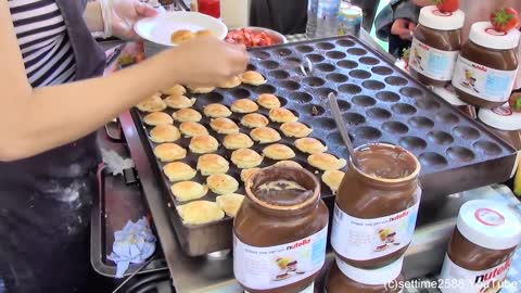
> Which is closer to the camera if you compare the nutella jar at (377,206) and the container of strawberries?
the nutella jar
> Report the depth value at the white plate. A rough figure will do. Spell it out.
one hundred eighty-seven centimetres
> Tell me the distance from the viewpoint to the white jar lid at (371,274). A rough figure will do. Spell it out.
one hundred twenty-one centimetres
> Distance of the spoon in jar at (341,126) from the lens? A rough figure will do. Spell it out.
one hundred twenty-two centimetres
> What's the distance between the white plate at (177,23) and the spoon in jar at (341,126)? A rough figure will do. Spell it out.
seventy-six centimetres
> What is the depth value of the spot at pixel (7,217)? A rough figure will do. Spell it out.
one hundred forty-nine centimetres
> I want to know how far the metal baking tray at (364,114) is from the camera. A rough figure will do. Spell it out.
one hundred fifty-one centimetres
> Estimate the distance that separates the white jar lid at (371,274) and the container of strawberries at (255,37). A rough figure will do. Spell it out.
eighty-nine centimetres
